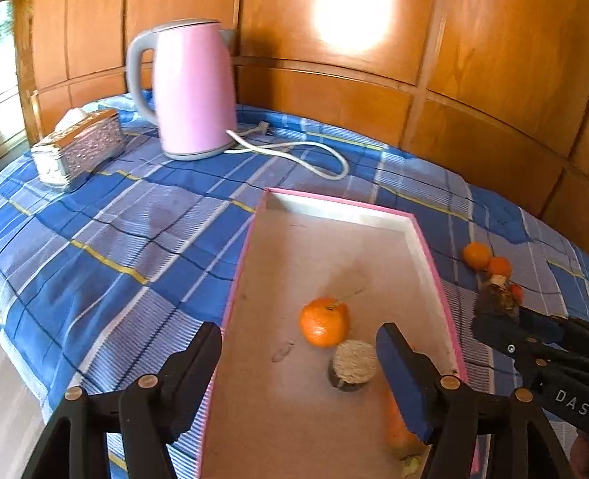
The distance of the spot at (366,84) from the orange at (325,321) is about 0.465 m.
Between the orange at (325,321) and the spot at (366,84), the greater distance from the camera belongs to the spot at (366,84).
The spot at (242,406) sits 0.164 m from the camera.
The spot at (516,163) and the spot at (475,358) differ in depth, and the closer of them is the spot at (475,358).
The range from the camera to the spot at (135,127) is 0.569 m.
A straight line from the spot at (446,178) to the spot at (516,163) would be 0.192 m long.
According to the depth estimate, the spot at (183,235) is 0.293 m from the camera.
